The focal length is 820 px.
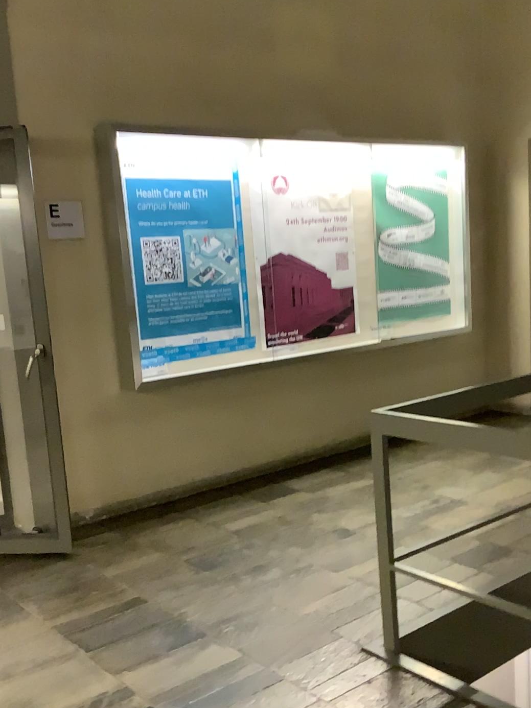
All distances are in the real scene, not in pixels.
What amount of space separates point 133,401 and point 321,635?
2.13 metres

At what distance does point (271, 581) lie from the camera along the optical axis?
3.63 meters

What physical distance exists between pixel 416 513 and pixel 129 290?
2015 millimetres

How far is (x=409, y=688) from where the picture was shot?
2.68 m

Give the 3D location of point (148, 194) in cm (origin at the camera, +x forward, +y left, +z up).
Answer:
(475, 67, 92)

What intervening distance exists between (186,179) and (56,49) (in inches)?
39.4

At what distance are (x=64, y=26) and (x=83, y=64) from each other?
0.21 meters

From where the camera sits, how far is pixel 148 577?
3.76 meters

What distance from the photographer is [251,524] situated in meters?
4.47

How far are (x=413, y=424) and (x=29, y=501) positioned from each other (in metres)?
2.63

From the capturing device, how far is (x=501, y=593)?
142 inches

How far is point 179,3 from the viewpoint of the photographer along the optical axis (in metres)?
4.84

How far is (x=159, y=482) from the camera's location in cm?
499

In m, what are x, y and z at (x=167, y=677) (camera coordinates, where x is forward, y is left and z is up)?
(2.84, 0.34, -1.14)

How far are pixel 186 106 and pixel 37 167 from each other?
3.35 ft

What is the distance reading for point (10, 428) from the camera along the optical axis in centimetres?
449

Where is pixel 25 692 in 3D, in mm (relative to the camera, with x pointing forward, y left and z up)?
(2797, 825, -1167)

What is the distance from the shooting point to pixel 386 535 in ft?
9.38
